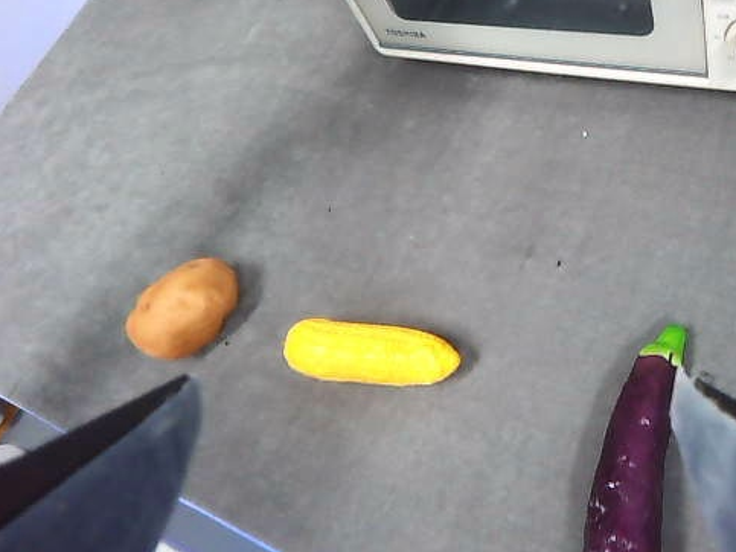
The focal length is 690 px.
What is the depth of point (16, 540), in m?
0.079
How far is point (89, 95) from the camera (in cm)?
80.7
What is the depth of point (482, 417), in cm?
45.8
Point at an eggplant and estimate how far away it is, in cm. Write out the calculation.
Pixel: (622, 535)
Endpoints: (598, 467), (661, 474)
Size in the image = √((661 - 598)² + (474 - 467)²) = 63 px
True size ≈ 3.4 cm
Distance from the camera = focal length × true size / size in the image = 690 × 3.4 / 63 = 37.2 cm
